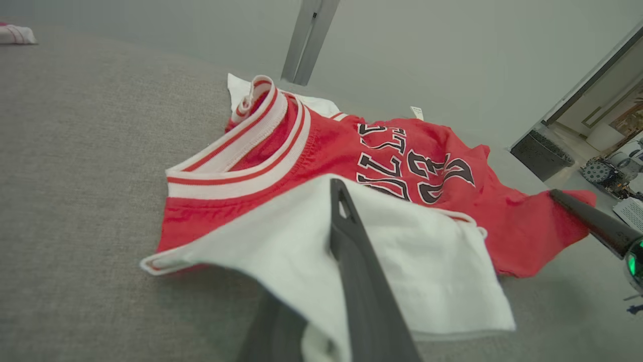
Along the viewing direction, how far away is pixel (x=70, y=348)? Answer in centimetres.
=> About 9.3 centimeters.
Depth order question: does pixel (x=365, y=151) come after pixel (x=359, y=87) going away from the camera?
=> no
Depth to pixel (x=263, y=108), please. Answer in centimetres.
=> It's about 18.0 centimeters away.
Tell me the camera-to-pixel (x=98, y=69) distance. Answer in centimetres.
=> Maybe 21.1 centimeters.
